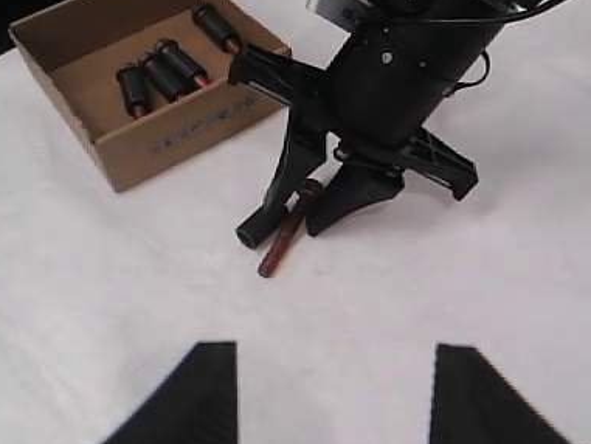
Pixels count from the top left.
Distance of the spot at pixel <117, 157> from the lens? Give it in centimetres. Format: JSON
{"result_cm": 49.0}

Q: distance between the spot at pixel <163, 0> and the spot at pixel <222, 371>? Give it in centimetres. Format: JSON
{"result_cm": 53.9}

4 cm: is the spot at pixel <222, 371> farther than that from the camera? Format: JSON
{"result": true}

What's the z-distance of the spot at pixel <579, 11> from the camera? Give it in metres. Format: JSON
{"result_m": 0.575}

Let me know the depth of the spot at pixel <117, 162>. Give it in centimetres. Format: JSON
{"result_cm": 49.4}

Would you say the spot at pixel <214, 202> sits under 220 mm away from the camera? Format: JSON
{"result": false}

